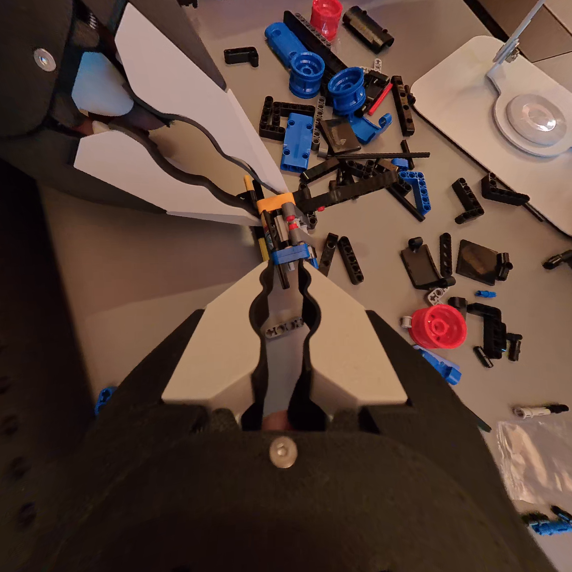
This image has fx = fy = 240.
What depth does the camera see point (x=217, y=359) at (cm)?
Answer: 7cm
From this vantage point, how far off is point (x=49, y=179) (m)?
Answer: 0.11m
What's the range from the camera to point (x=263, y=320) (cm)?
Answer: 11cm
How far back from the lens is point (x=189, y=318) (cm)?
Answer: 9cm
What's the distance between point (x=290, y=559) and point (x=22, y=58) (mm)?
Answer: 161mm
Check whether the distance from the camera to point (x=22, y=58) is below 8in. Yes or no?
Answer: yes
